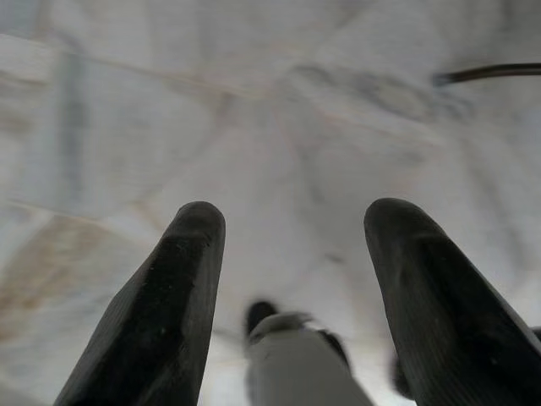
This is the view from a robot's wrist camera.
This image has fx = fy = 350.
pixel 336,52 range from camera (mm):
731
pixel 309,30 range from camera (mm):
741
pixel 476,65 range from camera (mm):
755
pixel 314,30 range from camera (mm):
742
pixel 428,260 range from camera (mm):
68
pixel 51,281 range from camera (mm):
607
